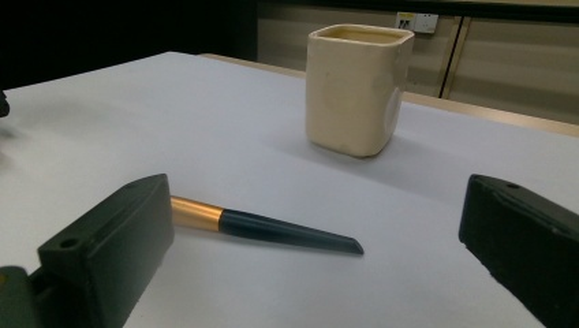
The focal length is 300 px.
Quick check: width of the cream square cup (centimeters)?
~9.1cm
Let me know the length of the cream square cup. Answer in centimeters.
~13.3cm
